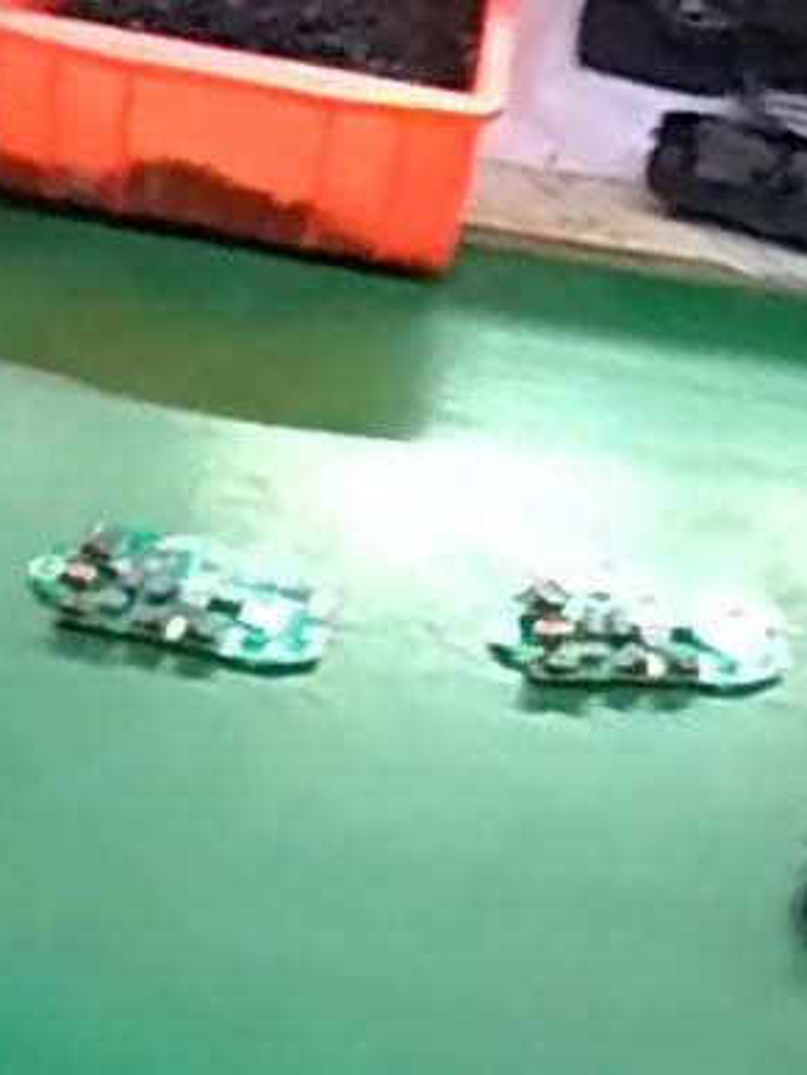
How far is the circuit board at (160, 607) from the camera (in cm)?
61.8
